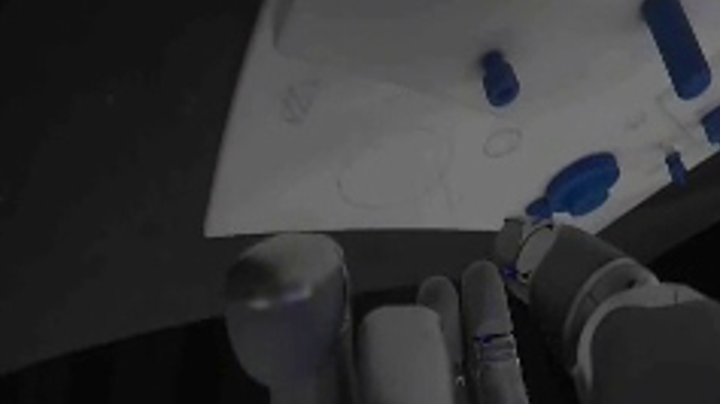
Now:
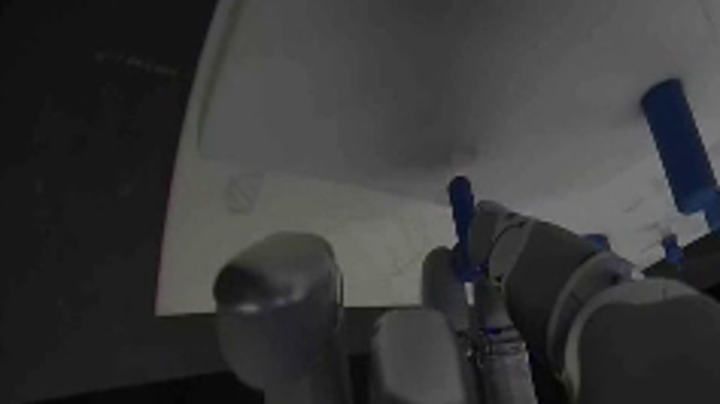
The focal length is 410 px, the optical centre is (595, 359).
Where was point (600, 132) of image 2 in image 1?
[607, 37]
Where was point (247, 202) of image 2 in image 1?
[301, 109]
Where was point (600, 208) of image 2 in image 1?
[607, 121]
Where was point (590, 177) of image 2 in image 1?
[600, 84]
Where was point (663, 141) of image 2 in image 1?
[662, 37]
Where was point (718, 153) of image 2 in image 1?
[715, 64]
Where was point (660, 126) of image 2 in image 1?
[660, 31]
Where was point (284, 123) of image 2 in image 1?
[351, 19]
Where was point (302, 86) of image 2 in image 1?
out of view
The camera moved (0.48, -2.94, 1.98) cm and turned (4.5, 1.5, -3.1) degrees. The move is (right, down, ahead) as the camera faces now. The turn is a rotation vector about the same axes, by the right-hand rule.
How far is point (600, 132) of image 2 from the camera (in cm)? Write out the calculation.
Match in image 1: (607, 37)
Lens distortion: too large to triangulate
Estimated depth: about 14.3 cm
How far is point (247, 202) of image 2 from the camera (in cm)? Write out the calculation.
Match in image 1: (301, 109)
Lens distortion: too large to triangulate
Estimated depth: about 10.0 cm
